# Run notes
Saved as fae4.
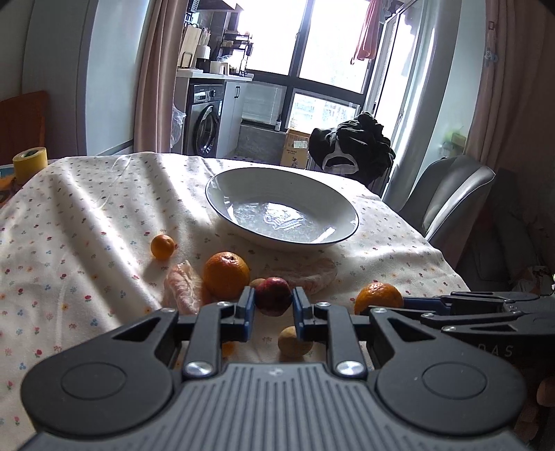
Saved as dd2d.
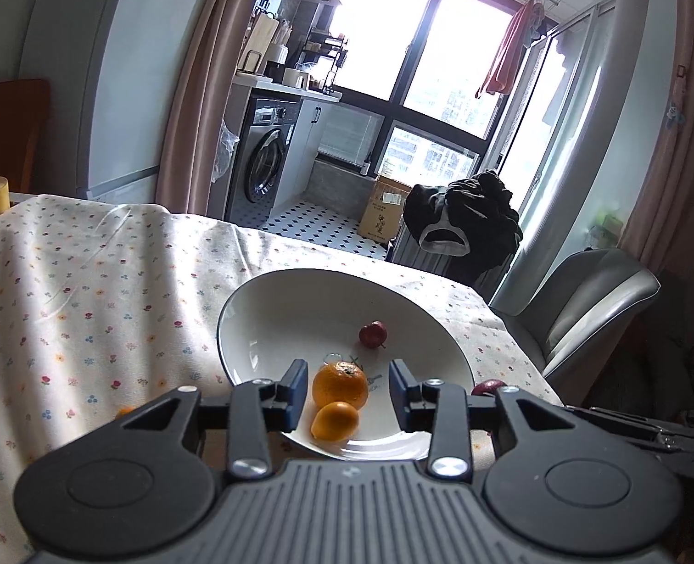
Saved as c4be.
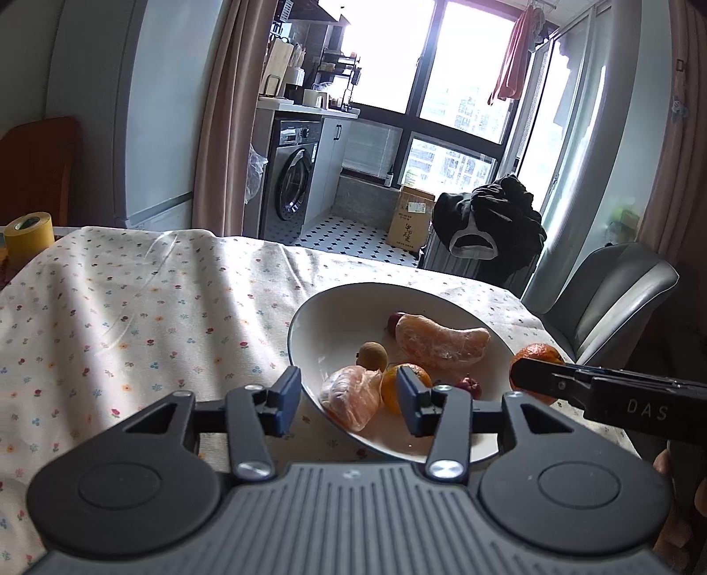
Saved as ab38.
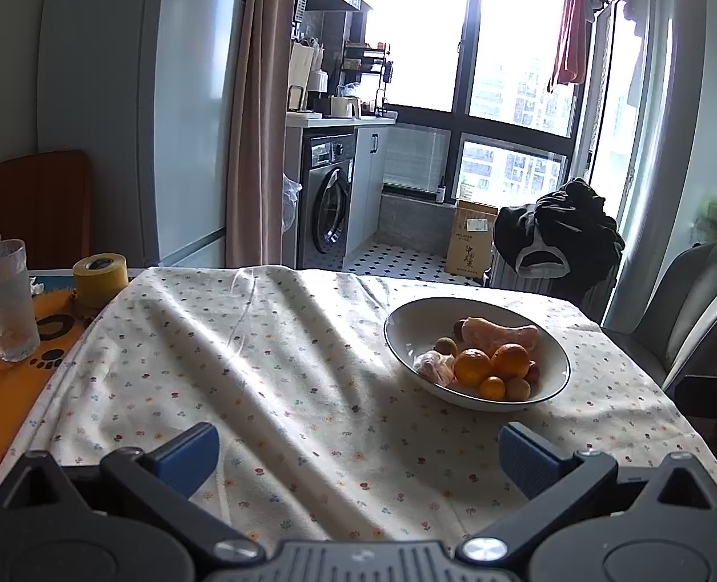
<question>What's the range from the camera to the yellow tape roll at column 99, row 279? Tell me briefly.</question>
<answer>48.0 cm.</answer>
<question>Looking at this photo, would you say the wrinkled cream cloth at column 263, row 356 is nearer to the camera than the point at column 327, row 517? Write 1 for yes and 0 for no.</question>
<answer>0</answer>
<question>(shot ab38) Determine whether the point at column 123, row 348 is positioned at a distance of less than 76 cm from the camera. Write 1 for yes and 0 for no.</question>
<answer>1</answer>
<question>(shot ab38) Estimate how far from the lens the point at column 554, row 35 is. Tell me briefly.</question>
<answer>Depth: 218.3 cm.</answer>
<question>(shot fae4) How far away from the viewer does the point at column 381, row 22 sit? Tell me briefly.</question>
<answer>Looks like 152.6 cm.</answer>
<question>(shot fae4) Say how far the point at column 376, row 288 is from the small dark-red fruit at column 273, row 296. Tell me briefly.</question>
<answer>Straight line: 8.1 cm.</answer>
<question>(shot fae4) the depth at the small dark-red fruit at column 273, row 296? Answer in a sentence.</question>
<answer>The small dark-red fruit at column 273, row 296 sits about 13.9 cm away.</answer>
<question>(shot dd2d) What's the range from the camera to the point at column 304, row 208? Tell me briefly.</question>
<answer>Around 260.7 cm.</answer>
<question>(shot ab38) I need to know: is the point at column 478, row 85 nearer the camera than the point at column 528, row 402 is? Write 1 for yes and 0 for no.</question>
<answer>0</answer>
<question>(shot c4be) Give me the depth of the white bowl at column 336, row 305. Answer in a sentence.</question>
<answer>That's 29.7 cm.</answer>
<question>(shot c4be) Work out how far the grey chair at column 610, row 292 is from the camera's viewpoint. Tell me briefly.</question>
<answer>Around 84.9 cm.</answer>
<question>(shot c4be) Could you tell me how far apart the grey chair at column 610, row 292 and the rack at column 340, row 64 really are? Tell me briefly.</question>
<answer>Looks like 250.4 cm.</answer>
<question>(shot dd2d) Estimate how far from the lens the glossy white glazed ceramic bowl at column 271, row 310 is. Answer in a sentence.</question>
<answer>It's roughly 28.2 cm from the lens.</answer>
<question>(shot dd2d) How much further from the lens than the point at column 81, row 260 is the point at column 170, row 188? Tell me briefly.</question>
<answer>76.8 cm, approximately.</answer>
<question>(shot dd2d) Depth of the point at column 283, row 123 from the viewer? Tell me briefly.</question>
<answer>175.1 cm or so.</answer>
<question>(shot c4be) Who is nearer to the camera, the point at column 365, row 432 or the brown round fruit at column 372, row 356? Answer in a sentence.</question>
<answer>The point at column 365, row 432 is nearer.</answer>
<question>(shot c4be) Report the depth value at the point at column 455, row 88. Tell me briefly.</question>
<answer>Somewhere near 213.2 cm.</answer>
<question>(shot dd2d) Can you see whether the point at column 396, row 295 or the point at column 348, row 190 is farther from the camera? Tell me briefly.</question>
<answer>the point at column 348, row 190</answer>
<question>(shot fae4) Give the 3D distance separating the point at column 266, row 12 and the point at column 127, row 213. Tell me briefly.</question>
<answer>About 293.8 cm apart.</answer>
